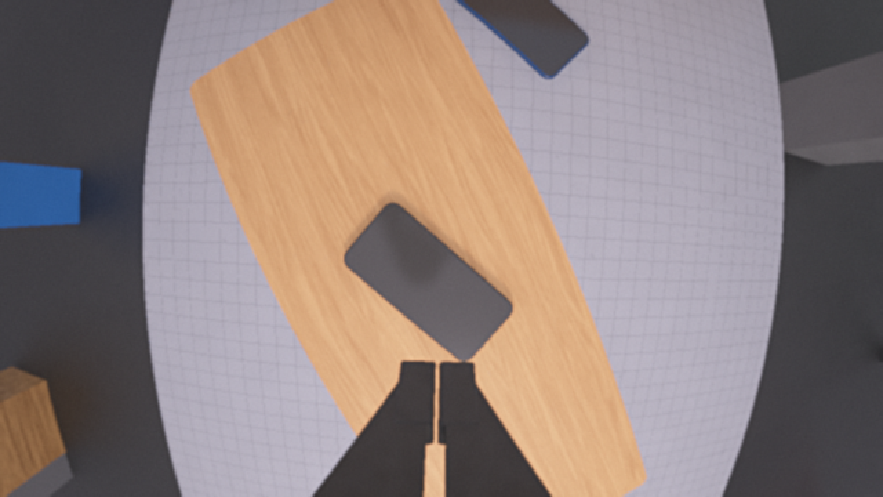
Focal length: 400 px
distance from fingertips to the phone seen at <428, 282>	26.2 centimetres
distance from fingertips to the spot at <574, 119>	34.0 centimetres
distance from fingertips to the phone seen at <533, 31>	36.8 centimetres
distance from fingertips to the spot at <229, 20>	43.9 centimetres
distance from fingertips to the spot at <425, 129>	29.9 centimetres
